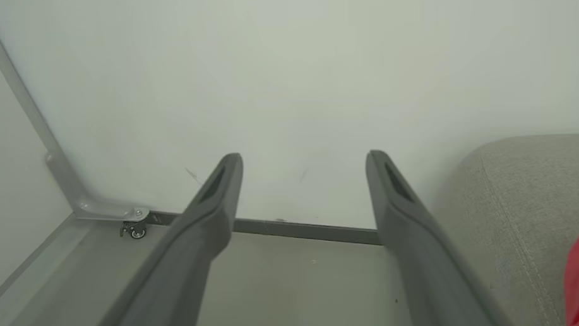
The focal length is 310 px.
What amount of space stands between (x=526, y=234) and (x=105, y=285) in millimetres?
792

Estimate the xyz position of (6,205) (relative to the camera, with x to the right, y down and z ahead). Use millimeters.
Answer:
(-595, 89, 642)

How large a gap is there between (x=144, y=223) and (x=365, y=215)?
555mm

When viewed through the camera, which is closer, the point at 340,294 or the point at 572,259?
the point at 572,259

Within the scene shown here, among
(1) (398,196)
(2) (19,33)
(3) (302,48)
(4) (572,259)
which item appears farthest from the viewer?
(2) (19,33)

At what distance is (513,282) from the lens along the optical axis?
0.287 meters

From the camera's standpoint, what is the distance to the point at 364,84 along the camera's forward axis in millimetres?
497

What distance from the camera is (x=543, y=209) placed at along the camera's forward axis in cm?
30.9

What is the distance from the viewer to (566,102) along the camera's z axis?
17.27 inches

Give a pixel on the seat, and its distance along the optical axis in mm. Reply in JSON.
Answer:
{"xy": [547, 196], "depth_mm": 318}

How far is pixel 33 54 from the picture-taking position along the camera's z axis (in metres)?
0.607

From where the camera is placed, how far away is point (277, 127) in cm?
58.5

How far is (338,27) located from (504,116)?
287mm

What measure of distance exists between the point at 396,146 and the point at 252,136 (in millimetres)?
267

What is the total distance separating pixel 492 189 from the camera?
0.367m

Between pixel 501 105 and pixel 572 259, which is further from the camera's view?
pixel 501 105

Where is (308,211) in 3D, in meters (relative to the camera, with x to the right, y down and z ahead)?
(0.042, 0.108, 0.703)

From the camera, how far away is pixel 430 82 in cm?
46.9
